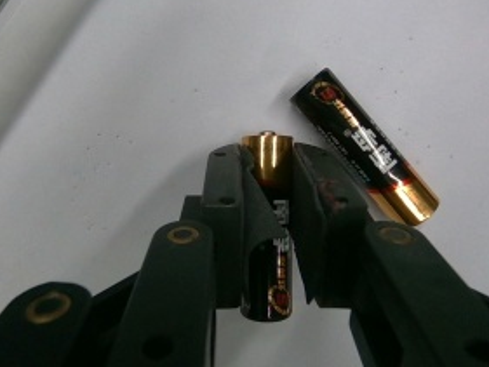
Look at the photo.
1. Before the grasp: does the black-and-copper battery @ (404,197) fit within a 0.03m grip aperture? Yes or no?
Yes.
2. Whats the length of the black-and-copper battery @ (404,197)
0.048m.
